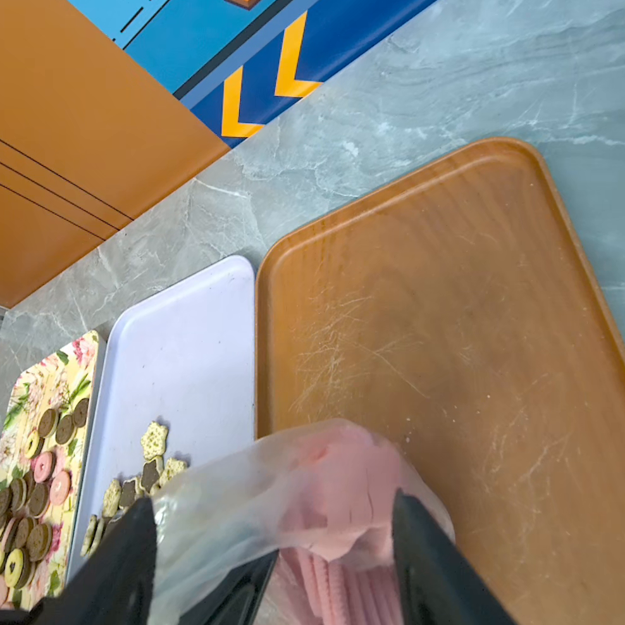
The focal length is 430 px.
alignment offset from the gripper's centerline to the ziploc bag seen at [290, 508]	0.4 centimetres right and 4.2 centimetres down
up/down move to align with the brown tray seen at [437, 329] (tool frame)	5.6 centimetres down
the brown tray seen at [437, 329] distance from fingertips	19.6 centimetres
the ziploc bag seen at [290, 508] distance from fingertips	5.4 centimetres
